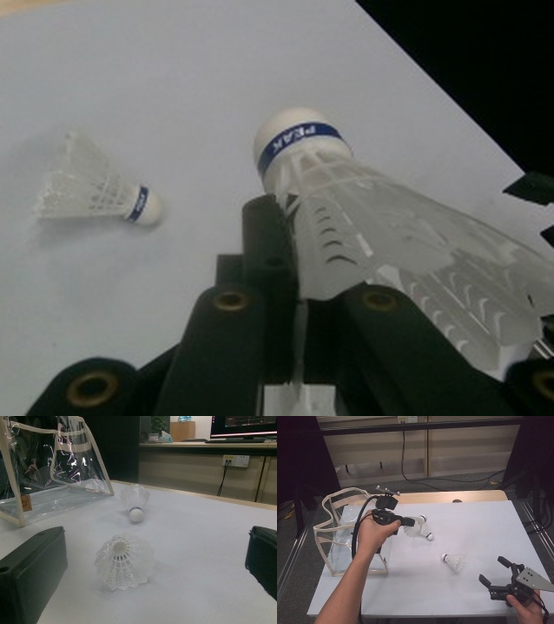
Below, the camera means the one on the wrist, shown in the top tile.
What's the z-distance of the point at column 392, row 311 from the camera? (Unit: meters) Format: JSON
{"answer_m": 0.072}
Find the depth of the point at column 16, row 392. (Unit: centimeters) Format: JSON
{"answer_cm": 22.9}
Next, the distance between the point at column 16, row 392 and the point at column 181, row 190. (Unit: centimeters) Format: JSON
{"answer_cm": 17.0}
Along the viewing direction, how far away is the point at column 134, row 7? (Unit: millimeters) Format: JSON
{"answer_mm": 389}
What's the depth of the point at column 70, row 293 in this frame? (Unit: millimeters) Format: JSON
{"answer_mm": 263}
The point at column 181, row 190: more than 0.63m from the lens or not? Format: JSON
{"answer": false}
